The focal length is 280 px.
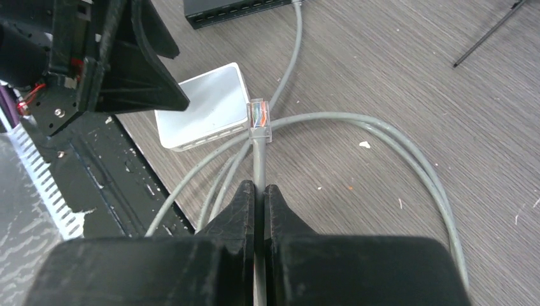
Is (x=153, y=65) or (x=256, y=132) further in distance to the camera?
(x=153, y=65)

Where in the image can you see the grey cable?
[258,156]

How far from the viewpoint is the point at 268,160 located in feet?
0.95

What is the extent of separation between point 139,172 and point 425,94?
0.32 m

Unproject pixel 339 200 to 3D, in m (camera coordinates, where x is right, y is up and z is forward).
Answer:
(0.072, -0.043, 0.270)

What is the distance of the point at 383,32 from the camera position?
29.4 cm

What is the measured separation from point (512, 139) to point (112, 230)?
0.41 metres

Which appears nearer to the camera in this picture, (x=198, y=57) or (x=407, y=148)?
(x=407, y=148)

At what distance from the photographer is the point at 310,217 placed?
0.893 feet

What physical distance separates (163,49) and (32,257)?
0.28 m

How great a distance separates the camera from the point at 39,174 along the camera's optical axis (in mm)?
339

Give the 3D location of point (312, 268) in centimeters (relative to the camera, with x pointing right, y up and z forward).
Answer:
(0.5, -1.3, 3.2)

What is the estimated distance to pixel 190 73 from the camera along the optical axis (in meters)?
0.33

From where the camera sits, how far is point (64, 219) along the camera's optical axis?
1.049 feet

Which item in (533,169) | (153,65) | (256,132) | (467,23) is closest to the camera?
(256,132)

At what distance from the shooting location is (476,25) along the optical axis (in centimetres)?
27.7

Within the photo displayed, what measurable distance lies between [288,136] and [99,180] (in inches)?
8.98

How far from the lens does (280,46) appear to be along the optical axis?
31.4 cm

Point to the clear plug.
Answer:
(259, 115)
